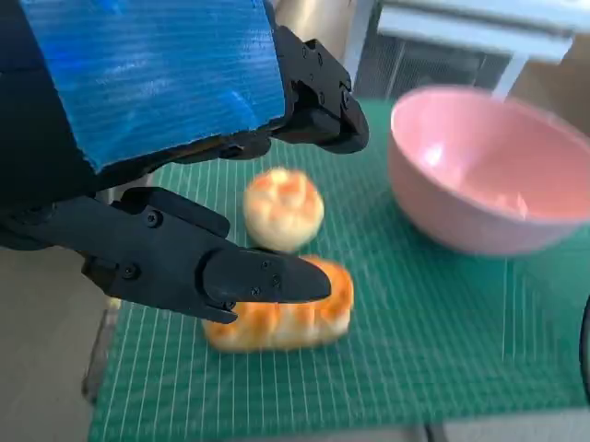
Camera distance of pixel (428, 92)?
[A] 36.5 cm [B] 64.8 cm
[A] 36.5 cm
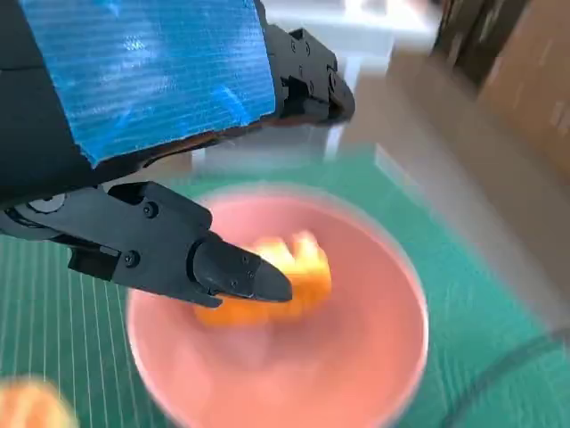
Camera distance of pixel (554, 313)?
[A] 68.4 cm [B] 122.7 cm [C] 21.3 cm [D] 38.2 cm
[B] 122.7 cm
